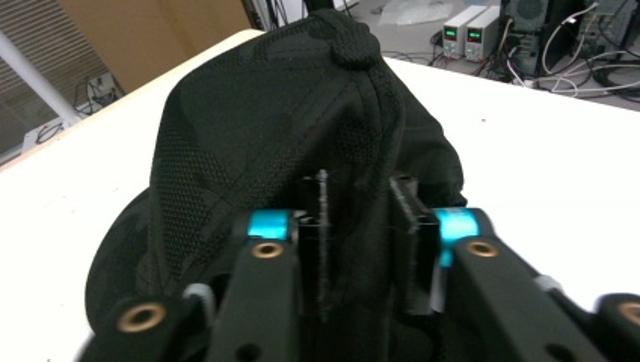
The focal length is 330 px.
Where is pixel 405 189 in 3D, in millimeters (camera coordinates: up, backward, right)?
(-2, -93, 24)

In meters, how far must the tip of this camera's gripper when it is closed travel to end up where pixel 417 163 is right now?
0.053

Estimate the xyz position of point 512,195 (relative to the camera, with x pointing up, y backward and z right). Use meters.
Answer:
(-0.008, -0.179, 0.105)

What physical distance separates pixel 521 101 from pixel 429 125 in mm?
142

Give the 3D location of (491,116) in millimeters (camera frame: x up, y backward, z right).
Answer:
(44, -227, 119)

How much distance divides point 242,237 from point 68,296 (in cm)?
21.0

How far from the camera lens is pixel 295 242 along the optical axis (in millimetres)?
80

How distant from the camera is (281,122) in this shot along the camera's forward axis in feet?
0.329

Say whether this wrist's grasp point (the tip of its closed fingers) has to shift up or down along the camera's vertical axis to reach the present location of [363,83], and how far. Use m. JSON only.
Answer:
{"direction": "up", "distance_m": 0.038}

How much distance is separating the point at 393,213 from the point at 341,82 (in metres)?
0.045

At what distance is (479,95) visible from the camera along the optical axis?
272 millimetres

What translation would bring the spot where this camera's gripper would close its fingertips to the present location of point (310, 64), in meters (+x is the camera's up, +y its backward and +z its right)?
(0.048, -0.004, -0.012)

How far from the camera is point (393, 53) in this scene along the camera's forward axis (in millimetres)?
1749

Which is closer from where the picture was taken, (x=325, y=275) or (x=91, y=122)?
(x=325, y=275)

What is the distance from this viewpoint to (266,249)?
0.070 m

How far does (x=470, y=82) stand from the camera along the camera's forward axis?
0.290 metres

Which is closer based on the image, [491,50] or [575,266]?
[575,266]

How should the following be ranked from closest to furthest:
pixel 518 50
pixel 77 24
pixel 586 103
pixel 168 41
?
pixel 586 103 → pixel 518 50 → pixel 77 24 → pixel 168 41

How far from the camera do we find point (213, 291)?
0.066 meters

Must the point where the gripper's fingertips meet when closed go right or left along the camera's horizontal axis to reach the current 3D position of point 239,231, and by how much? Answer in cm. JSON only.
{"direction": "left", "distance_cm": 2.9}

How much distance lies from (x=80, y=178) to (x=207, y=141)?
0.295 meters

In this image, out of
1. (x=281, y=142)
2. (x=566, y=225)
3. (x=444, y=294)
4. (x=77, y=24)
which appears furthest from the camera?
(x=77, y=24)

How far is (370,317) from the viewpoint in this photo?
90 mm

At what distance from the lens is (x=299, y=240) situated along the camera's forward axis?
0.081 metres

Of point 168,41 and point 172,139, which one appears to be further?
point 168,41

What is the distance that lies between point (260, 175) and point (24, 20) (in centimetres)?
257.4

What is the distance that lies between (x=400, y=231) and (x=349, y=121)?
1.42 inches
